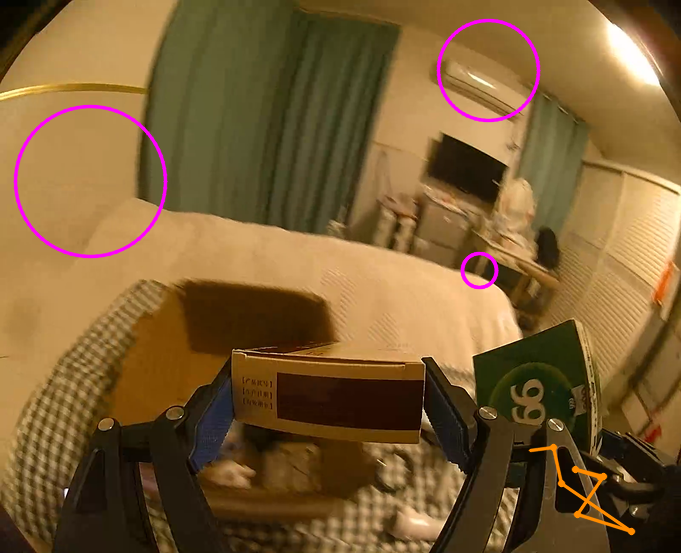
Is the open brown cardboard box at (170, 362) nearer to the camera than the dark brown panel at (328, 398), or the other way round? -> the dark brown panel
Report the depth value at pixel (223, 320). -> 36.0 cm
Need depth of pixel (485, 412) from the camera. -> 7.3 cm
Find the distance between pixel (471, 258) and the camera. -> 202.7 cm
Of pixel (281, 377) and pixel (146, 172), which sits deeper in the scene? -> pixel (146, 172)
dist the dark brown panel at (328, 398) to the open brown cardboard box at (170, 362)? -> 29.7 cm
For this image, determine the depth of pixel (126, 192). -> 69.4 cm
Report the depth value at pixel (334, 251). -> 67.3 cm
